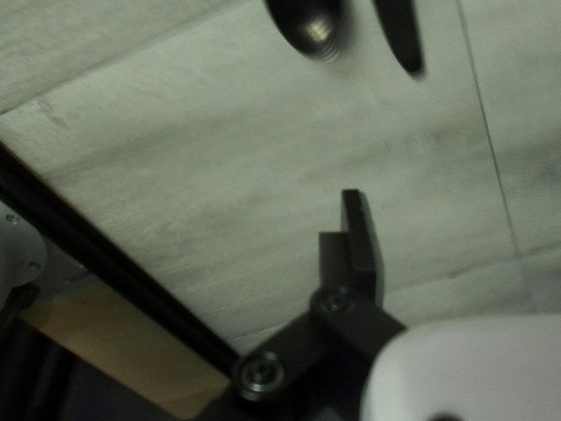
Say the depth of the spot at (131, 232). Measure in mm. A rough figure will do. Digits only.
404
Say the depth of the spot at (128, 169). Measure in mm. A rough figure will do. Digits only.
357
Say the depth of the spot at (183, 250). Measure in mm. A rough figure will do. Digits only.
420
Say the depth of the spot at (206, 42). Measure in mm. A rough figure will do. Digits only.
287
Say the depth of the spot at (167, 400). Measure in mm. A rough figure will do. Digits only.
618
